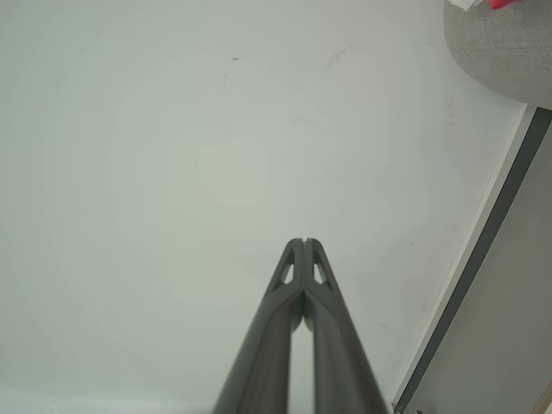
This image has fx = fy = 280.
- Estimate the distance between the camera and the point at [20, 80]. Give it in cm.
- around 50.7 cm
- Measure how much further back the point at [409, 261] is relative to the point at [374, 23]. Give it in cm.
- around 17.8 cm
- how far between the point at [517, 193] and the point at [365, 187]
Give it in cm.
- around 33.7 cm
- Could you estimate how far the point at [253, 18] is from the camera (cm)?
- around 45.3 cm
